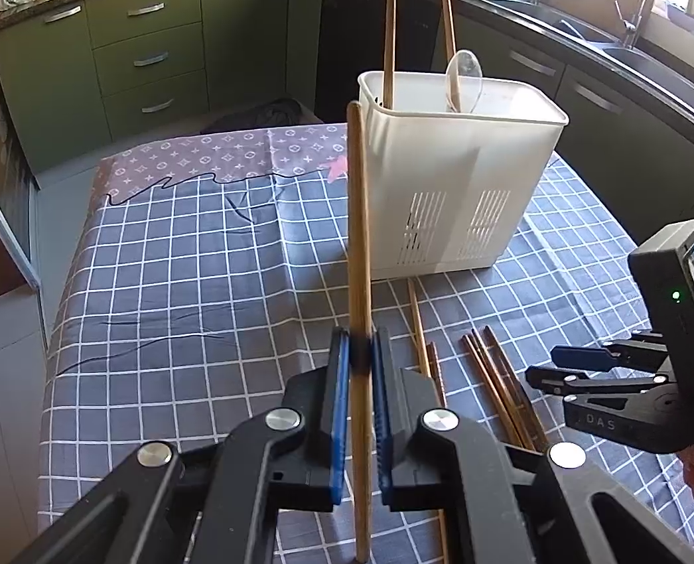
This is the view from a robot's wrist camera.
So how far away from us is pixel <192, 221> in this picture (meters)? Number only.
0.369

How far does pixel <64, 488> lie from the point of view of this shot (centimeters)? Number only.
20.2

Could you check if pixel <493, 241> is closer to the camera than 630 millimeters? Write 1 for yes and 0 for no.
1

